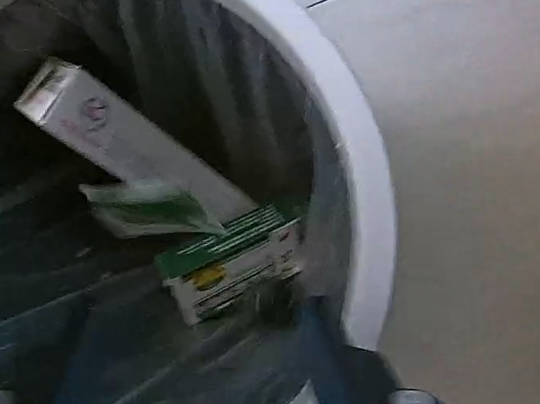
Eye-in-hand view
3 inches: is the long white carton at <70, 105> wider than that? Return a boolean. false
